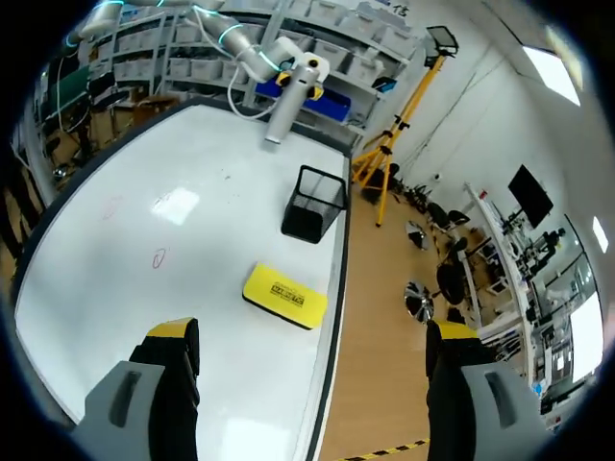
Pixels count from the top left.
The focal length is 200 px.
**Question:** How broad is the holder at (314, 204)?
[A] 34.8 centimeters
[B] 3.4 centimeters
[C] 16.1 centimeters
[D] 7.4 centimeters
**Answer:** D

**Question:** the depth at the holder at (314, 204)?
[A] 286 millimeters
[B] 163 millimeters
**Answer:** A

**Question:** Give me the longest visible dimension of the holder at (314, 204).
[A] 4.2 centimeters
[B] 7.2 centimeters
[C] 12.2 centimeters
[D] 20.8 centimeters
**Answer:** C

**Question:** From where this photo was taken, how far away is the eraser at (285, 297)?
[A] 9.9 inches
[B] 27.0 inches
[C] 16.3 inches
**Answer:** A

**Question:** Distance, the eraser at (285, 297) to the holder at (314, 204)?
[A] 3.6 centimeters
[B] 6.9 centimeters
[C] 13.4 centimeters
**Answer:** C

